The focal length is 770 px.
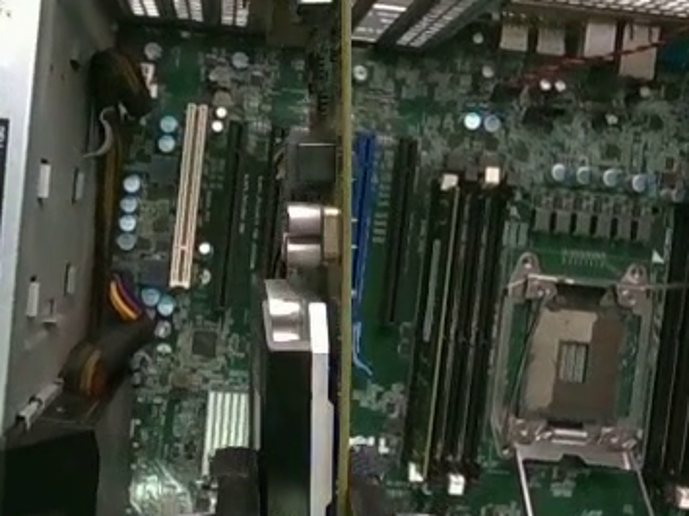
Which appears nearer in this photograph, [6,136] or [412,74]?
[6,136]

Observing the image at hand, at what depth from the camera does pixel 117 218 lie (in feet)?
1.163

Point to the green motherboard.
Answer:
(571, 132)

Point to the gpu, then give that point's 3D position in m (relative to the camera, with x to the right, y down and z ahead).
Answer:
[294, 387], at (-0.009, 0.022, 0.132)

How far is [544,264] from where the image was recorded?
0.393m

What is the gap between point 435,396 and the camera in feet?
1.241

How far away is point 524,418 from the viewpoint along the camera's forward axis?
0.392m

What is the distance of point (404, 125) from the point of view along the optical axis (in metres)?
0.379

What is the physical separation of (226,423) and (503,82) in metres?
0.214

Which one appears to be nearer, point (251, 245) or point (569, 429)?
point (251, 245)

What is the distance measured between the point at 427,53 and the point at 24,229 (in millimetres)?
228

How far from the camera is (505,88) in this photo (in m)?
0.376

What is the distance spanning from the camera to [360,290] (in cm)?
37.6

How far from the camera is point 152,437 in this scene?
36.8 centimetres

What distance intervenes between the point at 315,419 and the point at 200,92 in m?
0.262

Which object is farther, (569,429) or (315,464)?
(569,429)

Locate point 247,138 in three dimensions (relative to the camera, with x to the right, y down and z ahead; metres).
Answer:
(-0.047, -0.058, 0.366)

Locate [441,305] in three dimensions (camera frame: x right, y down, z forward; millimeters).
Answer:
(46, 23, 379)

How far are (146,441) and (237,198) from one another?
0.127 meters
